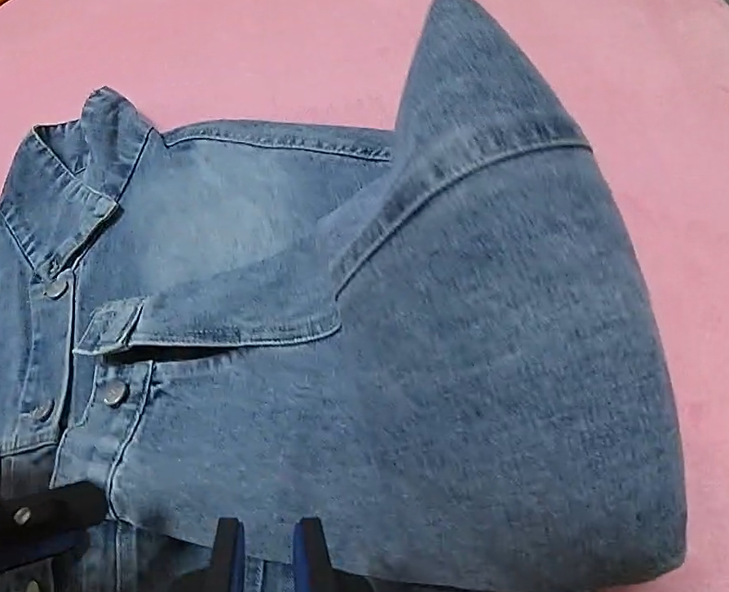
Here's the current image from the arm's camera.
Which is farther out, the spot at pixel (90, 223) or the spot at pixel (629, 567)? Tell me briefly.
Probably the spot at pixel (90, 223).
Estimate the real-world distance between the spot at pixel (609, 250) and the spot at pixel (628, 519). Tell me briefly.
Roughly 8.2 centimeters.
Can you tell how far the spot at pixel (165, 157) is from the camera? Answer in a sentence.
It's 34.9 centimeters away.
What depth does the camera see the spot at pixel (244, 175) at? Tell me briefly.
About 32.8 centimeters from the camera.
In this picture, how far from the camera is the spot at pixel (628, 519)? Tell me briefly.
Around 12.7 centimeters.
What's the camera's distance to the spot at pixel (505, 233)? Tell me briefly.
About 15.6 centimeters from the camera.
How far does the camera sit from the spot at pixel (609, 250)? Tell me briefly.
14.7 centimeters.
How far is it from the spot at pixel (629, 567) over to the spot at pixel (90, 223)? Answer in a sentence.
I get 37.7 centimeters.
